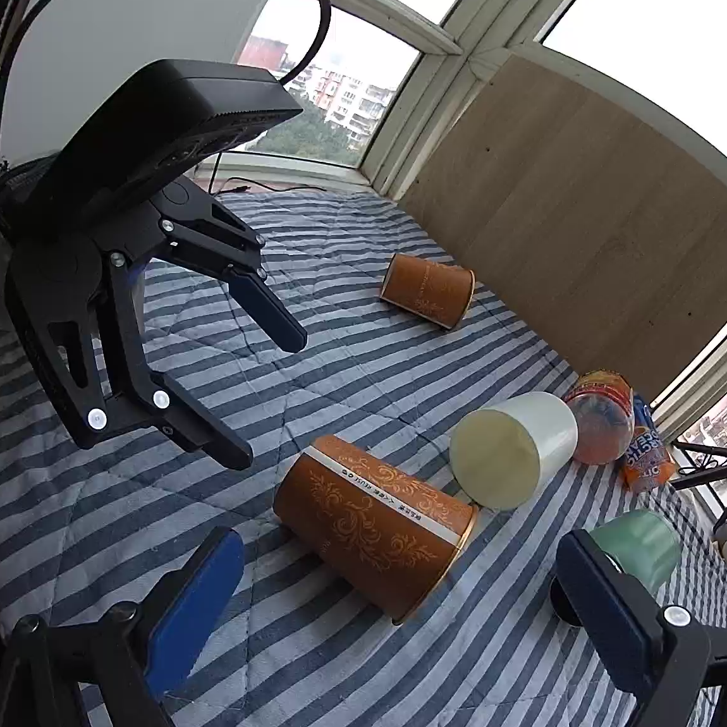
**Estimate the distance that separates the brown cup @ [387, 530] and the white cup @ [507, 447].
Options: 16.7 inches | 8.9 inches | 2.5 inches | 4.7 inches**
4.7 inches

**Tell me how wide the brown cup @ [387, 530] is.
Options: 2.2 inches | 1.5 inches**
2.2 inches

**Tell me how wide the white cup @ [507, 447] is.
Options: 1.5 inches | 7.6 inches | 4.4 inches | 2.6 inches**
2.6 inches

